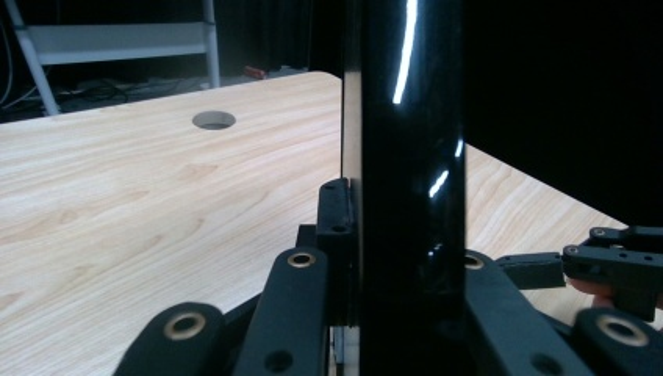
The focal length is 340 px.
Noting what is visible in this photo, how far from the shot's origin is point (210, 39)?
5.395ft

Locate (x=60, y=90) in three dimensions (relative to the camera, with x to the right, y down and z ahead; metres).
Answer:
(-1.263, -0.457, 1.564)

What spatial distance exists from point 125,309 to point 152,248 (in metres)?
0.050

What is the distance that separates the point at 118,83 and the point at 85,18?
406 millimetres

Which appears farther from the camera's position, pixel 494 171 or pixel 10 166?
pixel 494 171

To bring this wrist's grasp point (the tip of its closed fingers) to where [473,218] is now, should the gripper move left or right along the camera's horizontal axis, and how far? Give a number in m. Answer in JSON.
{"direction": "right", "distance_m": 0.125}

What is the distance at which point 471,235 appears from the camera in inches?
11.98

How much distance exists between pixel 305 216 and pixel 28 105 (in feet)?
5.803

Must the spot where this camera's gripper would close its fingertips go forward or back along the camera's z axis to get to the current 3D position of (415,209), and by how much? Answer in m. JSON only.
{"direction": "back", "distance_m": 0.061}

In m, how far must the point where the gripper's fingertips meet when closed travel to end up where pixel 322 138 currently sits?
0.301

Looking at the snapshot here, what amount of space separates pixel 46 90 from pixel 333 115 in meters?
1.488

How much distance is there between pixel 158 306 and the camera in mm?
212

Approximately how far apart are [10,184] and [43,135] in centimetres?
7.9

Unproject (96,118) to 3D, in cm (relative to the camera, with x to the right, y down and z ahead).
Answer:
(-26.1, -7.8, 37.4)

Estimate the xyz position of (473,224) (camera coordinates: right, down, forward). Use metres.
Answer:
(0.132, 0.034, 0.316)

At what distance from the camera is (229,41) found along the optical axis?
1.957 meters

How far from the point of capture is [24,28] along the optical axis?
1255mm

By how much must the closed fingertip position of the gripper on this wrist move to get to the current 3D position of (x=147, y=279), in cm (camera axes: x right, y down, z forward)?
(-13.2, 5.3, 11.2)

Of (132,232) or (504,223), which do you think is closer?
(132,232)

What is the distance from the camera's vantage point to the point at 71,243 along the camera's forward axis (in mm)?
239

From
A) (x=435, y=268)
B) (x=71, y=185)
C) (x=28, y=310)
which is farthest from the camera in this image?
(x=71, y=185)

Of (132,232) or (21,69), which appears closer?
(132,232)

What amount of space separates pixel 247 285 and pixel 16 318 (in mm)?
130

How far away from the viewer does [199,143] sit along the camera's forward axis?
363 mm

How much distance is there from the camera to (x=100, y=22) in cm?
144.9

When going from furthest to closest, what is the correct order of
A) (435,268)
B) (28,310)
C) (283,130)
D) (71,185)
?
(283,130)
(71,185)
(28,310)
(435,268)

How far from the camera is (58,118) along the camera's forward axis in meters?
0.363
